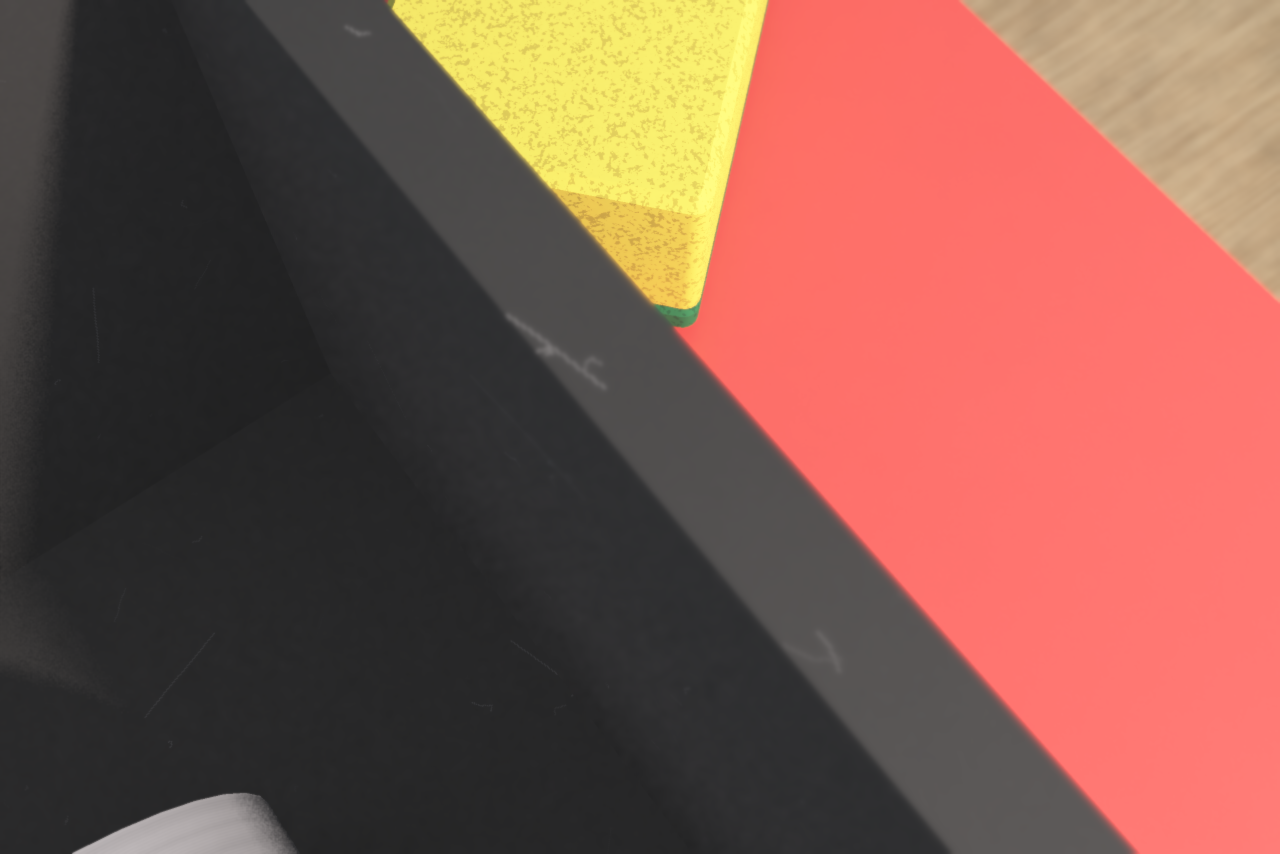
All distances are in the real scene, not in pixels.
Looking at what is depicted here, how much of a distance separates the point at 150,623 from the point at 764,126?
0.484 ft

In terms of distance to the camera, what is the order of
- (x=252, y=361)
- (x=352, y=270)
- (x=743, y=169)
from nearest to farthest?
1. (x=352, y=270)
2. (x=252, y=361)
3. (x=743, y=169)

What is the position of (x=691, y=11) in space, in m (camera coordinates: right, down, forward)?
(0.009, -0.071, 0.219)

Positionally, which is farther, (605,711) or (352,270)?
(605,711)

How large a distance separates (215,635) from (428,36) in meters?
0.105

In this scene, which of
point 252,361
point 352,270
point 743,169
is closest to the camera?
point 352,270

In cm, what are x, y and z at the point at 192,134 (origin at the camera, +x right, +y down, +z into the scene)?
(-5.7, -3.7, 16.4)

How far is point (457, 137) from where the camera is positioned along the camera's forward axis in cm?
10.9

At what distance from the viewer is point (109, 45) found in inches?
5.71

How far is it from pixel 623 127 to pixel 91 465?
0.100 metres

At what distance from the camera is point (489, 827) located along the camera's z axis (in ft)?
0.650

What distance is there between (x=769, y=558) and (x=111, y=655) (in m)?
0.151

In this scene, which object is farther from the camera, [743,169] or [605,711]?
[743,169]

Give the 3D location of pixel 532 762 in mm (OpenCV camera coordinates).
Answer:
(-17, 53, 202)

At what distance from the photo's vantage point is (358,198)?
12.3 centimetres

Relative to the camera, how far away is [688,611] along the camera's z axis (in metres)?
0.108

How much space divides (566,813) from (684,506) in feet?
0.386

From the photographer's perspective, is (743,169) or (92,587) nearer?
(92,587)

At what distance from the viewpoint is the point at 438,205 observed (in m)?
0.106

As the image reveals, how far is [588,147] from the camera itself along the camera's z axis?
0.207m

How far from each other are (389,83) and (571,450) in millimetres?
35

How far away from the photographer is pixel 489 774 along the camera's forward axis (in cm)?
20.1

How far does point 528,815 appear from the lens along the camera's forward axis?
0.199m
